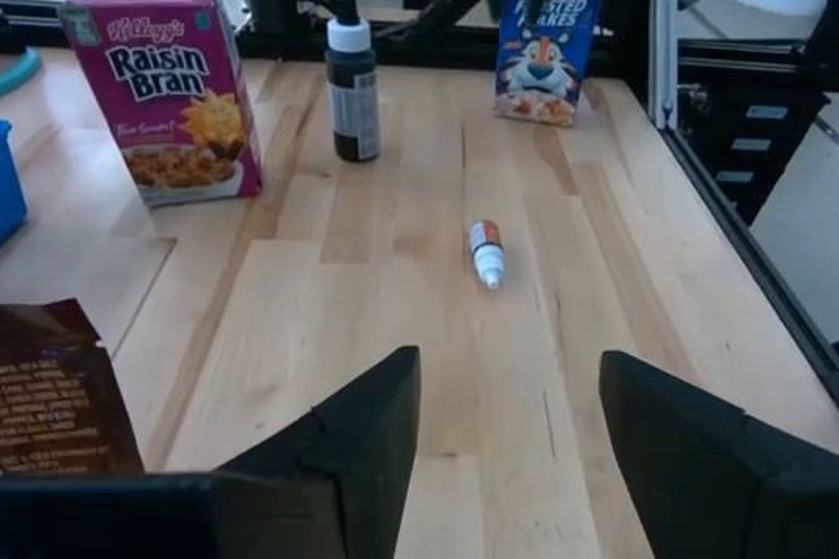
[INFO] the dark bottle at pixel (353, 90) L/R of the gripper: Left
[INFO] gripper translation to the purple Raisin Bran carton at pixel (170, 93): Left: 17.8 centimetres / up: 5.7 centimetres / forward: 20.9 centimetres
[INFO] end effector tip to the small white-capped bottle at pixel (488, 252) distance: 19.3 centimetres
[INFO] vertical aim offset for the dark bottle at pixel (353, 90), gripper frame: Up: 5.9 centimetres
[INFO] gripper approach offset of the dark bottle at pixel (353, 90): 27.6 centimetres
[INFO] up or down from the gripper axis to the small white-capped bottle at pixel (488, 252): Down
